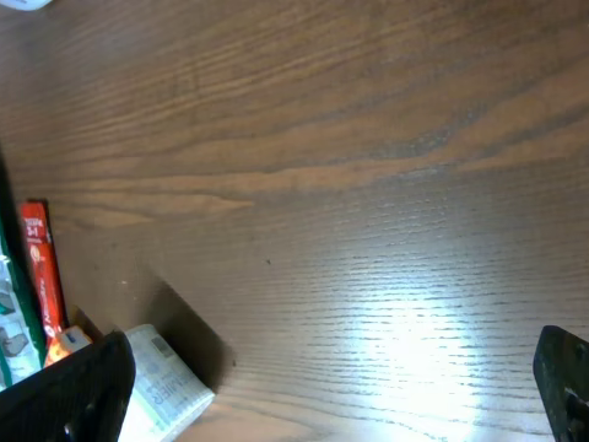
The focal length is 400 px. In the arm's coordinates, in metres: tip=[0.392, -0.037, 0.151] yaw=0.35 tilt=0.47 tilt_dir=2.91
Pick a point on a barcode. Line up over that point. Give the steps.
Barcode: at (160, 343)
Going straight down, the gripper lands at: (432, 235)
Offset right in the picture ≈ -0.212 m
Offset up in the picture ≈ -0.108 m
Picture right, in the arm's axes = (cos(yaw), sin(yaw)) = (cos(0.35), sin(0.35)) = (0.939, 0.343)
Picture up, in the arm's axes = (-sin(yaw), cos(yaw)) = (-0.343, 0.939)
Move = offset right × picture right + offset up × picture up = -0.212 × (0.939, 0.343) + (-0.108) × (-0.343, 0.939) = (-0.162, -0.174) m
Goal = tip + move = (0.392, -0.037) + (-0.162, -0.174) = (0.230, -0.211) m
Distance to move = √((-0.162)² + (-0.174)²) = 0.238 m
Lined up to begin with (within 0.02 m)? 0.238 ≥ 0.02, so no
